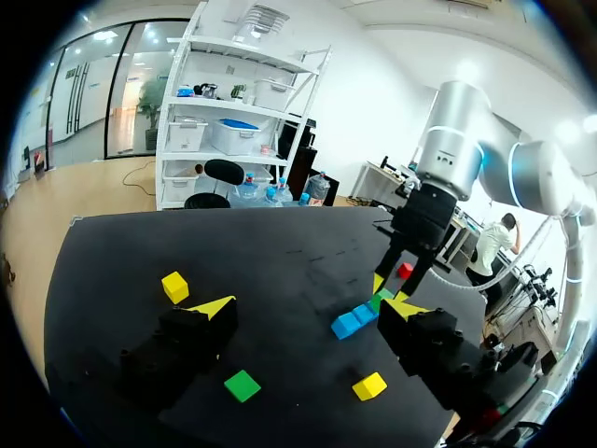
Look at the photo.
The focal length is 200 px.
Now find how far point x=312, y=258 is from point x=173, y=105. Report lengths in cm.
174.5 cm

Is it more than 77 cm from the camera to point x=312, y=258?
no

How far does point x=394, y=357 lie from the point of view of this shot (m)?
0.265 m

